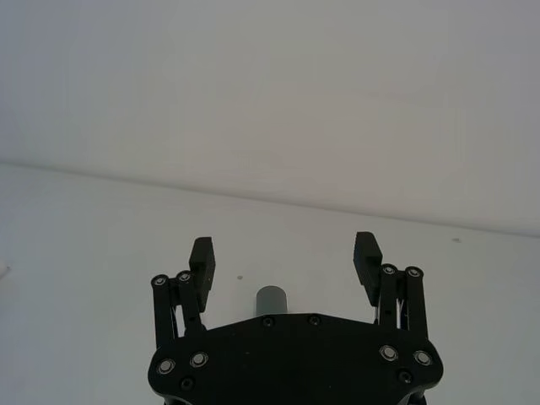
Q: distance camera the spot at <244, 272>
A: 35.1 cm
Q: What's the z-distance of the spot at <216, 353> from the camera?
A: 10.4 cm
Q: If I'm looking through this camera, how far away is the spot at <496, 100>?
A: 33.3 cm
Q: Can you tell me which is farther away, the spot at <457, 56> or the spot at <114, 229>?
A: the spot at <114, 229>
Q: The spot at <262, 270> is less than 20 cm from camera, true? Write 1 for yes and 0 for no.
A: 0
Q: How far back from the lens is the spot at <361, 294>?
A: 33.4 cm
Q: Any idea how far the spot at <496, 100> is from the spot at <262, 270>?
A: 29.7 cm
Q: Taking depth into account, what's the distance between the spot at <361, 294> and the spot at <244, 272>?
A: 12.2 cm
